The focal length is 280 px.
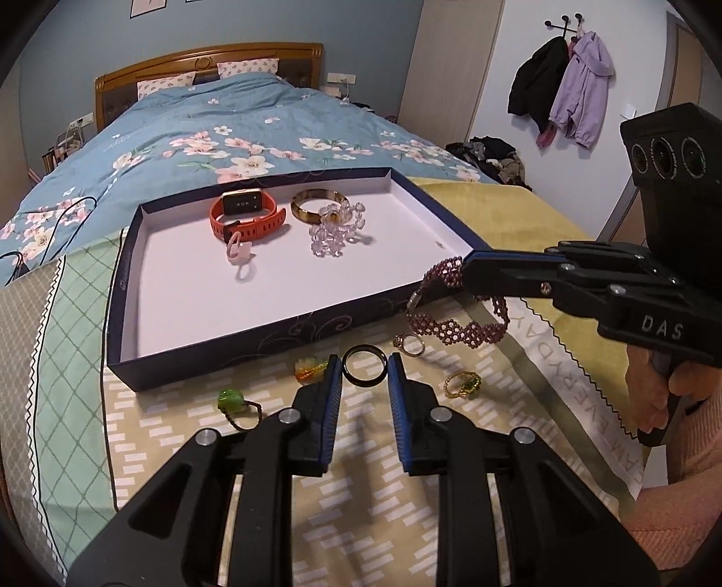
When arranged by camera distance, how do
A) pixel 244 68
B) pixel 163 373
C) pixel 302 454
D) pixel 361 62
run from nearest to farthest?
pixel 302 454 < pixel 163 373 < pixel 244 68 < pixel 361 62

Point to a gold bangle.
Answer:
[318,203]

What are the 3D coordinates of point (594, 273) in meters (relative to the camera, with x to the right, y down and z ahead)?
(0.093, -0.007, 0.084)

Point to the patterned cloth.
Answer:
(361,474)

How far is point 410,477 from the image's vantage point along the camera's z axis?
121mm

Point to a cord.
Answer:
[233, 400]

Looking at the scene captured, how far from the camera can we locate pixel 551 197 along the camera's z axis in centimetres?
130.8

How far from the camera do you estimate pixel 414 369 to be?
170 millimetres

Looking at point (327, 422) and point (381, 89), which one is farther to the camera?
point (381, 89)

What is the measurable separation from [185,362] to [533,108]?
1.76 meters

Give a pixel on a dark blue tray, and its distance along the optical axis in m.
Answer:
(136, 253), 0.178 m

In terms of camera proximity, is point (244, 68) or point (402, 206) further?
point (244, 68)

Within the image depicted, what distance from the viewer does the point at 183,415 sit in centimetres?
12.0

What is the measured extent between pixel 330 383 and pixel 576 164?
5.687ft

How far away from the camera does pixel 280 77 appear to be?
1510mm

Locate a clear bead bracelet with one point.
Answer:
[334, 230]

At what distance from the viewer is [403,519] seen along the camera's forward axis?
4.07 inches

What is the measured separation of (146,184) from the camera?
1.199 feet

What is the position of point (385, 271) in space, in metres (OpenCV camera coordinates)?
(0.018, -0.017, 0.229)

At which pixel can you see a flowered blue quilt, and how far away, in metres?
(226, 136), 0.638 metres

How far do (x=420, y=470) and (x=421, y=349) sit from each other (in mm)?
118

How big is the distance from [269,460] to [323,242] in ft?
0.66

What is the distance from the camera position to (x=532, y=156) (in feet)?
4.37
